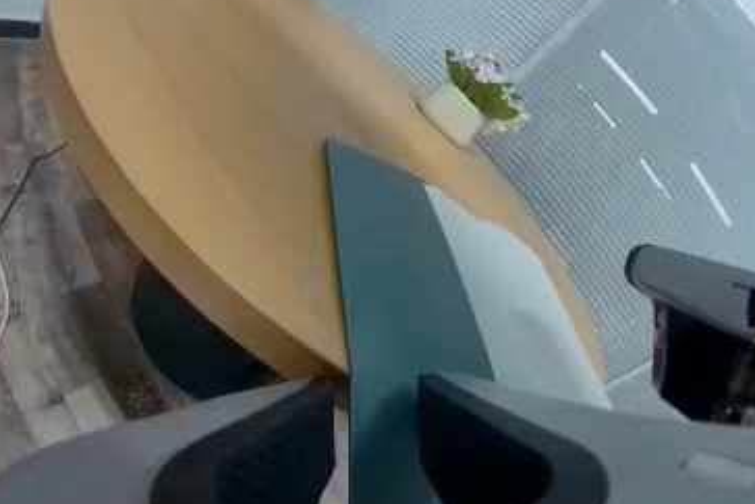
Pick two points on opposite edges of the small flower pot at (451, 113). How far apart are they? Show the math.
True span ≈ 10.8 cm
Edge pixels: (432, 93), (473, 134)
Span in the image = sqrt((473 - 432)^2 + (134 - 93)^2) = 58 px
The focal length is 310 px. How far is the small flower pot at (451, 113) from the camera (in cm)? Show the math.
Distance = focal length * true span / span in the image = 310 * 10.8 / 58 = 57.7 cm
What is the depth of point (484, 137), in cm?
102.2
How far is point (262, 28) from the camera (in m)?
0.264
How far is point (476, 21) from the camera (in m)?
0.935
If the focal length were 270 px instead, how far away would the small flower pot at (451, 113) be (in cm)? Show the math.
Distance = focal length * true span / span in the image = 270 * 10.8 / 58 = 50.3 cm
